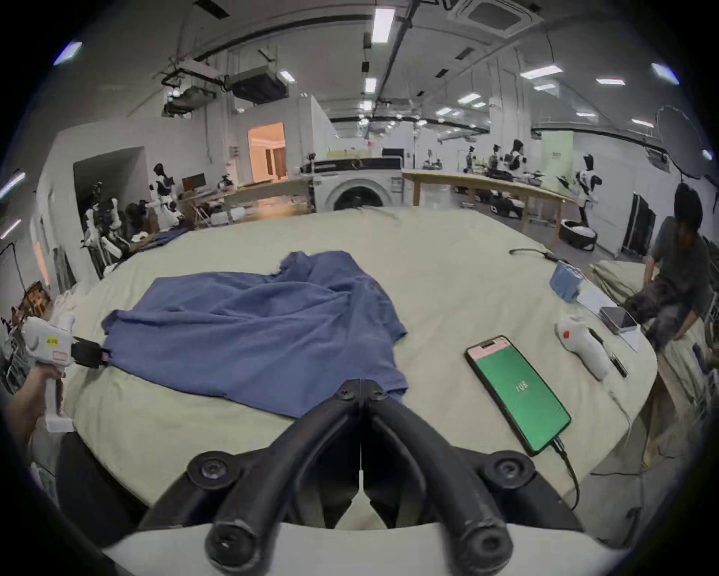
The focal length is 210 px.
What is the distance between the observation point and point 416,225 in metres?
0.71

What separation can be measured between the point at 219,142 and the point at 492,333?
671.2cm

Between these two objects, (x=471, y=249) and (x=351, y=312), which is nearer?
(x=351, y=312)

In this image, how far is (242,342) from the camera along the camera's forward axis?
0.800 ft

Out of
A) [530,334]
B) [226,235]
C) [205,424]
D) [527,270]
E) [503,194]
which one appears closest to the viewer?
[205,424]

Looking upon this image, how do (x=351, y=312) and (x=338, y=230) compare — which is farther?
(x=338, y=230)

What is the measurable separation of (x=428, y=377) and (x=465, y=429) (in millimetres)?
76

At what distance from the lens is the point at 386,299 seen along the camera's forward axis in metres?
0.33

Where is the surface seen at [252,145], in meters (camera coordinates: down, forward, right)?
(-4.184, 4.832, -3.131)

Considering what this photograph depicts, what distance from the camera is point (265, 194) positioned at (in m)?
1.37

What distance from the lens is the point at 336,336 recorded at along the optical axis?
0.26 m

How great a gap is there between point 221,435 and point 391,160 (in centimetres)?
146.6

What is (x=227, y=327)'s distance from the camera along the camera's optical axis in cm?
25.9

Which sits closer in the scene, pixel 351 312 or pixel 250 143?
pixel 351 312

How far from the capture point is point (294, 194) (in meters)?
1.47

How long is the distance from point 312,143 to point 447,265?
6.22 m

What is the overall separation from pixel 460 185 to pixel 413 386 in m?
1.46

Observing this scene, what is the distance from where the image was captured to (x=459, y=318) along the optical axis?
307 millimetres

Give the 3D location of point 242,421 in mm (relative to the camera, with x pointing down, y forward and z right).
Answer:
(143, 177, -126)

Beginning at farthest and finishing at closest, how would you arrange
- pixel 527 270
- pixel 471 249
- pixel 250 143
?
pixel 250 143 → pixel 471 249 → pixel 527 270

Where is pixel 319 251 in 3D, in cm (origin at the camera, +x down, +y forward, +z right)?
(-9.6, 54.2, -10.3)

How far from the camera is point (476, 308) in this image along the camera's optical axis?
326 millimetres

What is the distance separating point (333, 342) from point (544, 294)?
442mm
